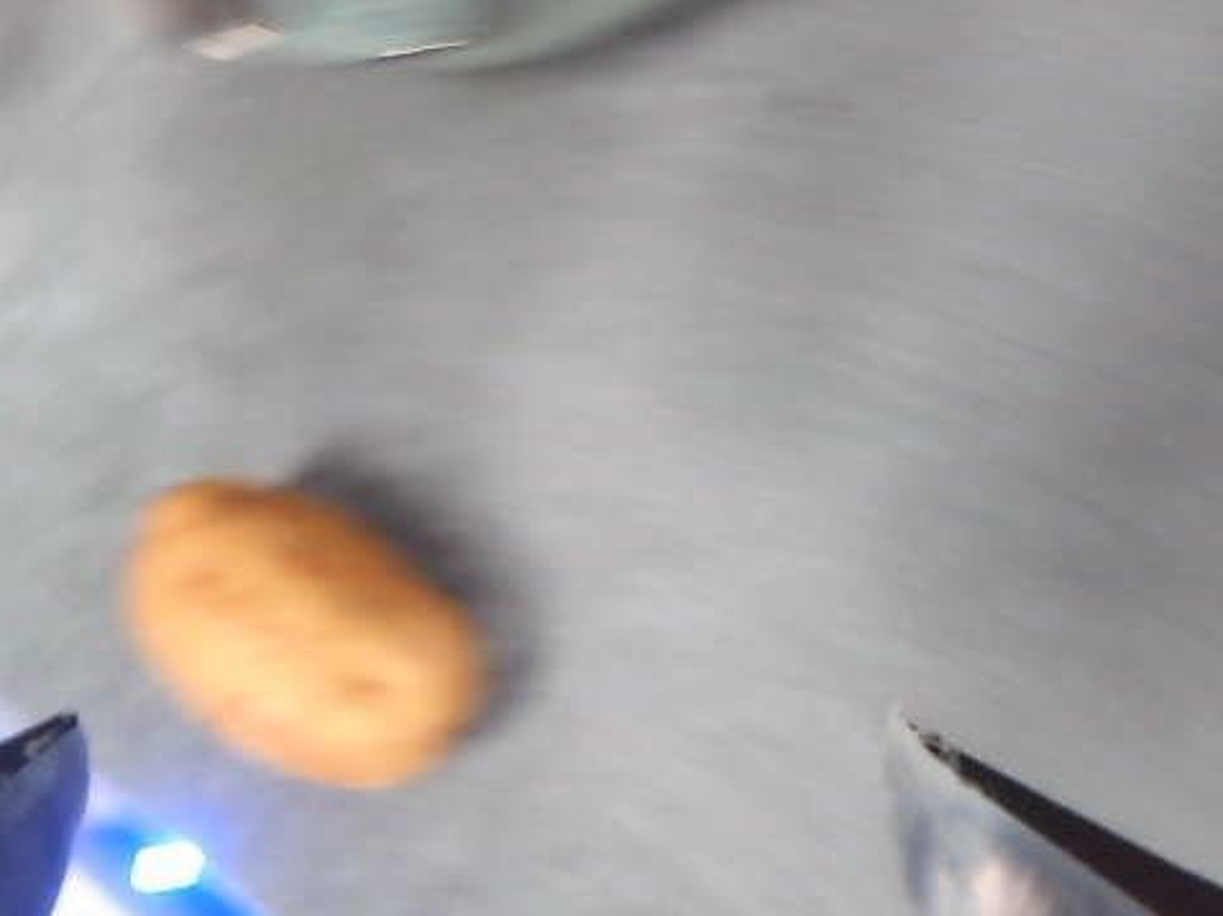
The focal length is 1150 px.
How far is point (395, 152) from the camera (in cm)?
32.2
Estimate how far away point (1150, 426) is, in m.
0.244
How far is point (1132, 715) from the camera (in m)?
0.242
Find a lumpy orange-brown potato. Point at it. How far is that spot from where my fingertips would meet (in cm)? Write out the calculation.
Where the fingertips would meet: at (507, 746), depth ≈ 13.4 cm
Lumpy orange-brown potato: at (280, 617), depth ≈ 27.4 cm
Ahead = object depth - fingertip depth = 27.4 - 13.4 = 14.0 cm
Right of the fingertips ≈ -5.4 cm
Down from the fingertips ≈ -0.3 cm
Distance = √(ahead² + right² + down²) = √(14.0² + (-5.4)² + (-0.3)²) = 15.0 cm
